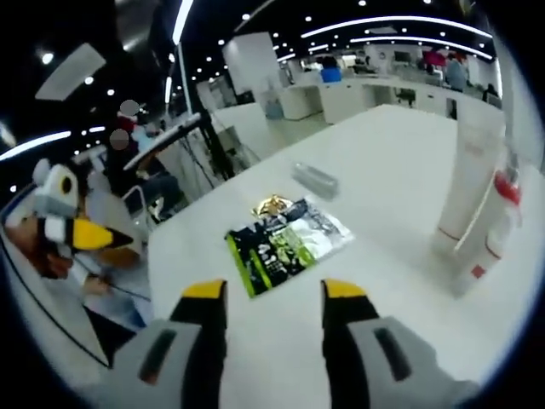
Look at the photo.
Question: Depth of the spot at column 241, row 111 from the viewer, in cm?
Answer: 171.8 centimeters

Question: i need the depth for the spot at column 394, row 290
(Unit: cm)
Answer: 14.8 centimeters

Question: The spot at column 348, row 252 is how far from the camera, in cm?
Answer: 20.9 centimeters

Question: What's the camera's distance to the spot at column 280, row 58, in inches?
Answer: 154.4 inches

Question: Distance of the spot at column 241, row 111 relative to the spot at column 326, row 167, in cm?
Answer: 168.0 centimeters

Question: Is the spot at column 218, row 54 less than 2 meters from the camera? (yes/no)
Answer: no

